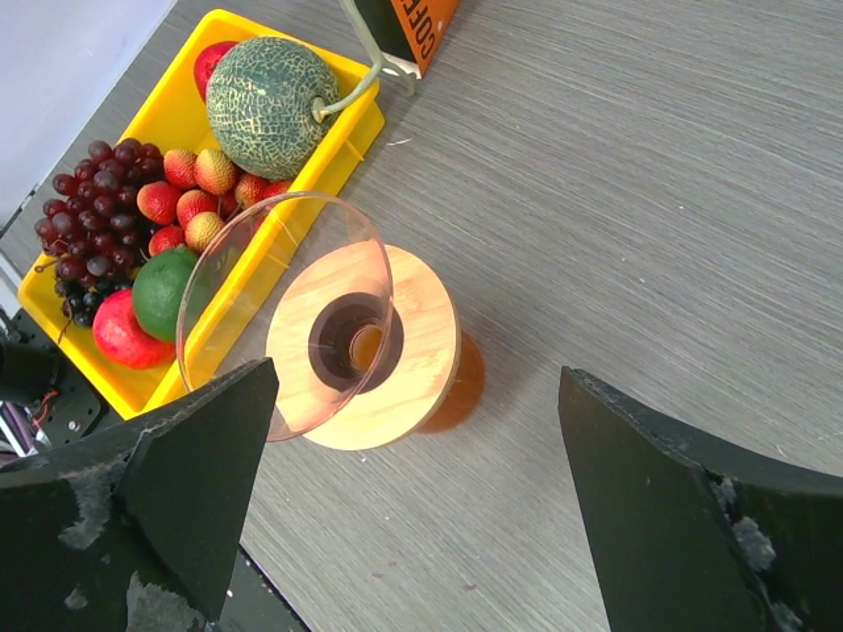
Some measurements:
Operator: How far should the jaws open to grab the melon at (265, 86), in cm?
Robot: The melon at (265, 86): about 10.1 cm.
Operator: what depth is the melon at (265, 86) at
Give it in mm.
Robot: Close to 408 mm.
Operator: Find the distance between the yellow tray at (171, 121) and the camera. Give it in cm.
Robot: I'd say 55.5 cm.
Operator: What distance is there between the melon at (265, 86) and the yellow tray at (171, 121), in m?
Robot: Around 0.210 m.
